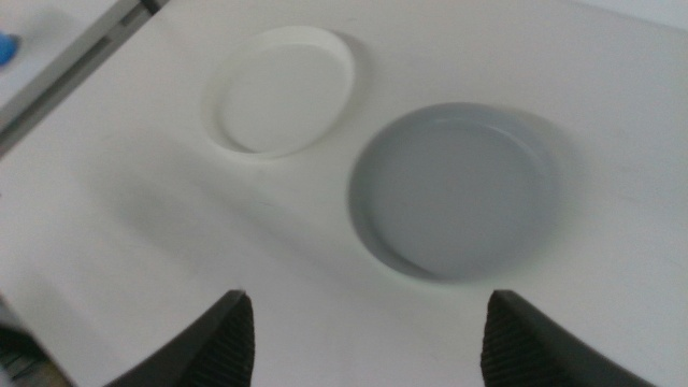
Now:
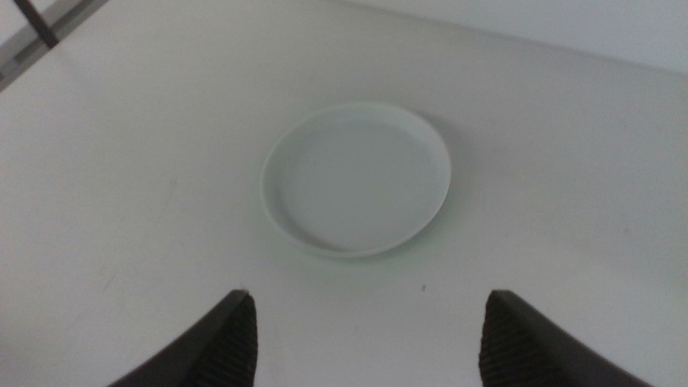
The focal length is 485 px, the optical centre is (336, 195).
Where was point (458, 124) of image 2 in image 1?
[576, 131]
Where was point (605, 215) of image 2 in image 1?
out of view
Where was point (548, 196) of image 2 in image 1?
[679, 233]
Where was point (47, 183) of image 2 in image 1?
[144, 160]
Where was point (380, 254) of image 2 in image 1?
[468, 278]
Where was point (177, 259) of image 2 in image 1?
[259, 255]
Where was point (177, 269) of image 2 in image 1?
[258, 265]
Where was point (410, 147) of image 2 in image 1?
[514, 156]
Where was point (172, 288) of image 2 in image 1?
[252, 285]
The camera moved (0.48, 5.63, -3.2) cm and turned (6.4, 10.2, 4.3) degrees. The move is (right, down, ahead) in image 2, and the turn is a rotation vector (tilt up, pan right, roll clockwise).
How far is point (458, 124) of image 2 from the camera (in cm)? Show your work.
In image 1: (576, 131)
Lens distortion: small
Corrected for the turn = (576, 131) rotated by (-6.4, -10.2, -4.3) degrees = (472, 175)
Parallax in y = 175 - 124 = 51 px
Pixels from centre = 175 - 195 = -20 px
Depth = (focal length * move down - pixels from centre * move ahead) / parallax = (485 * 5.63 - (-20) * (-3.2)) / 51 = (2730.55 - 64) / 51 = 2666.55 / 51 = 52.3 cm
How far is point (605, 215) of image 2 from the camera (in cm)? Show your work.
In image 1: out of view, so can't triangulate
Depth by eye ~ 43.1 cm
